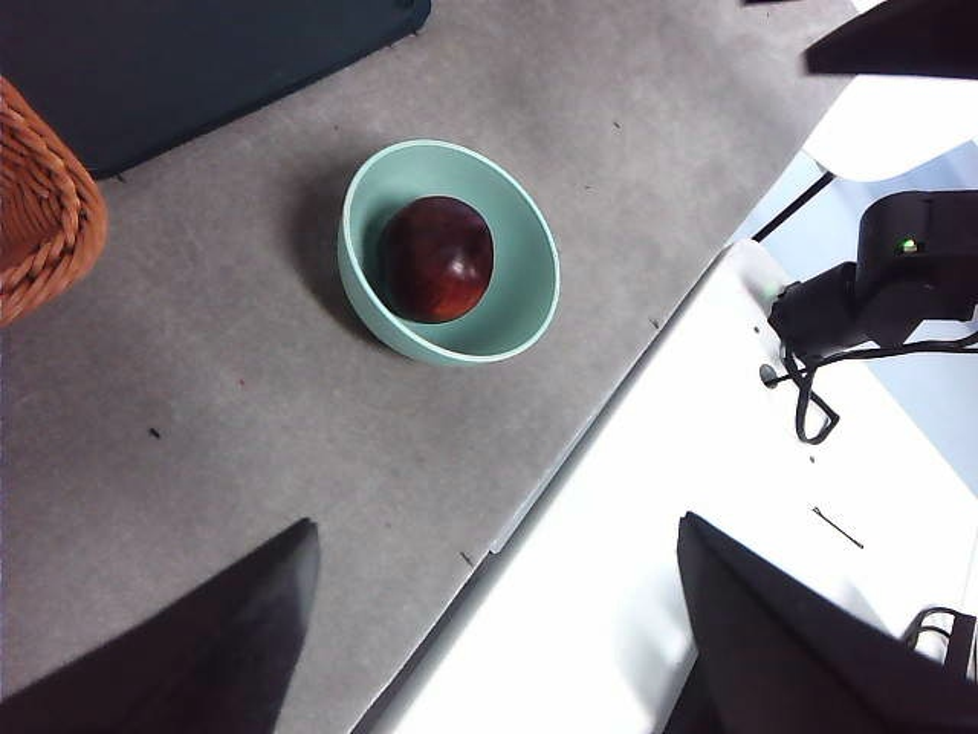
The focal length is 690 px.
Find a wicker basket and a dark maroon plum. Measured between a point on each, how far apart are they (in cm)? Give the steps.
Wicker basket: at (52, 207), depth ≈ 25.4 cm
Dark maroon plum: at (436, 243), depth ≈ 33.9 cm
Difference in the image plane ≈ 13.2 cm
Depth difference = 33.9 − 25.4 = 8.5 cm
Distance = √(difference in the image plane² + depth difference²) = √(13.2² + 8.5²) = 15.7 cm
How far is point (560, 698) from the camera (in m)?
0.36
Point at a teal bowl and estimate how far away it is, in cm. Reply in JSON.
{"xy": [511, 317], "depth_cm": 37.9}
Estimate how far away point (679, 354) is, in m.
0.49
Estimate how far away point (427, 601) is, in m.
0.34
